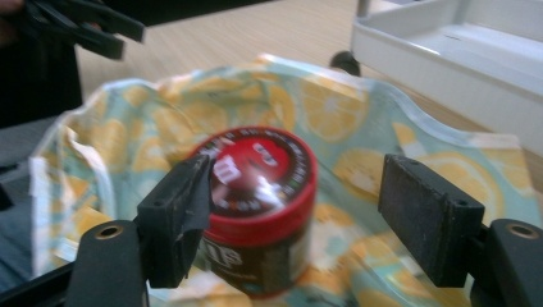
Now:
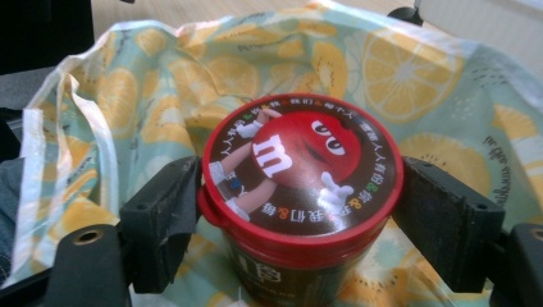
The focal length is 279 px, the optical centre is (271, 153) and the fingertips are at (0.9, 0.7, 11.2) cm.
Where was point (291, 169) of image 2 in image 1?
[239, 177]
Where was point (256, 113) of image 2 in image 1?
[219, 142]
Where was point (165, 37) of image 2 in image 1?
[147, 91]
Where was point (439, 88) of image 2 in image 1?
[356, 114]
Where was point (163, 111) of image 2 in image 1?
[148, 149]
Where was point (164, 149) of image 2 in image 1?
[150, 175]
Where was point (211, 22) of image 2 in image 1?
[185, 76]
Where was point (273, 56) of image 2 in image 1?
[238, 99]
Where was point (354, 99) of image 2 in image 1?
[300, 127]
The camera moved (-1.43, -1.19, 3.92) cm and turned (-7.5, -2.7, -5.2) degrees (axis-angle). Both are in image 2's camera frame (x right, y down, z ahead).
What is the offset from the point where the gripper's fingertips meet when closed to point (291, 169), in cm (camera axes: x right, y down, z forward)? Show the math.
In image 1: (239, 177)
Lens distortion: small
Without the rotation = (239, 177) rotated by (7.5, 2.7, 5.2) degrees = (252, 138)
Shift in x = 252 - 291 = -39 px
Pixels from centre = 252 - 271 = -19 px
Depth = (focal length * move right - pixels from centre * move ahead) / shift = (279 * (-1.43) - (-19) * 3.92) / (-39) = (-398.97 - (-74.48)) / (-39) = -324.49 / (-39) = 8.3 cm
Right of the camera = (x - centre x) * depth / focal length = (291 - 271) * 8.3 / 279 = 0.6 cm
Down from the camera = (y - centre y) * depth / focal length = (169 - 153) * 8.3 / 279 = 0.5 cm
From the fingertips = (right, down, depth) - fingertips = (0.6, 0.5, 8.3) - (0.9, 0.7, 11.2) = (-0.3, -0.2, -2.9) cm
If I closed now, would that point be between the fingertips? maybe
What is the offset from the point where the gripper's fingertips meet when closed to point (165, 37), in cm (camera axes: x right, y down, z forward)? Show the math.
In image 1: (147, 91)
Lens distortion: small
Without the rotation = (147, 91) rotated by (7.5, 2.7, 5.2) degrees = (166, 42)
Shift in y = 42 - 37 = 5 px, too small to triangulate
Depth by eye: about 20.0 cm
Right of the camera = (x - centre x) * depth / focal length = (165 - 271) * 20.0 / 279 = -7.6 cm
Down from the camera = (y - centre y) * depth / focal length = (37 - 153) * 20.0 / 279 = -8.3 cm
From the fingertips = (right, down, depth) - fingertips = (-7.6, -8.3, 20.0) - (0.9, 0.7, 11.2) = (-8.5, -9.0, 8.8) cm
If I closed now, would that point be between the fingertips? no
